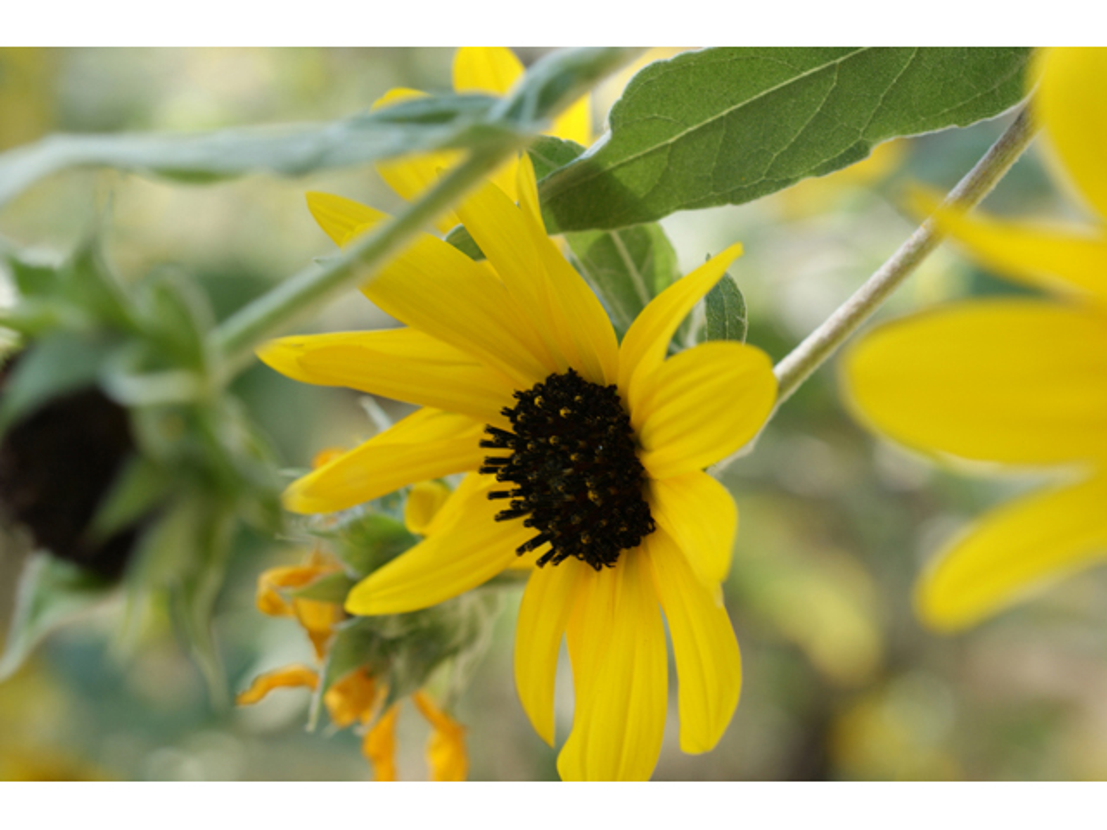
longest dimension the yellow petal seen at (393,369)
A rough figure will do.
0.03 m.
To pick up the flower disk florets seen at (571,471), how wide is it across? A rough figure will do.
0.02 m.
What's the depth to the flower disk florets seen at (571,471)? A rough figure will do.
0.19 m.
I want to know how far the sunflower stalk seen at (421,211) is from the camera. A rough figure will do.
0.14 m.
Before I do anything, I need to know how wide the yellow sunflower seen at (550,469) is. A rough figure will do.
0.08 m.
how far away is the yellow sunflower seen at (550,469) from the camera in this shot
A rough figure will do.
0.19 m.
